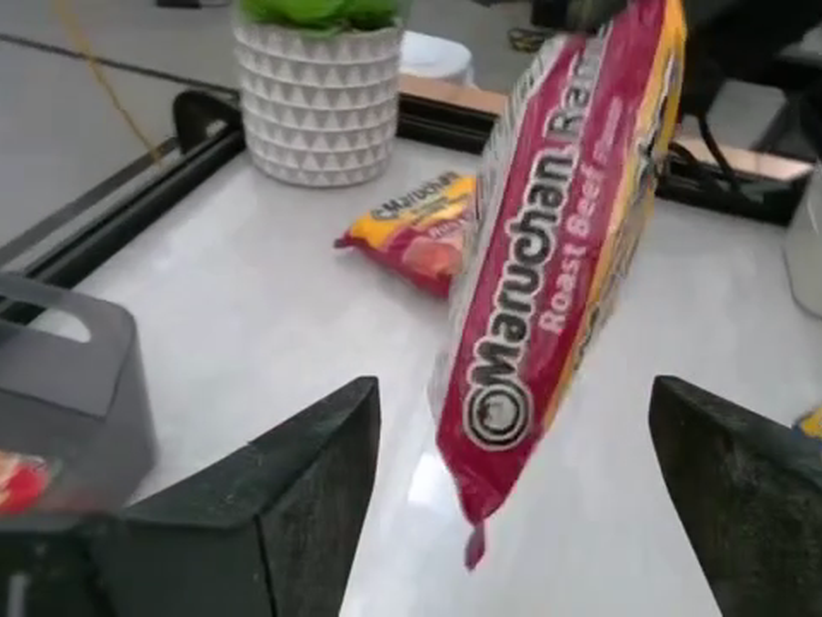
> Left of the end effector or right of it, where's the grey bin seen at column 26, row 391?
Should be left.
> How far does the camera sit from the grey bin seen at column 26, row 391? I need it in mm.
That's 293 mm.
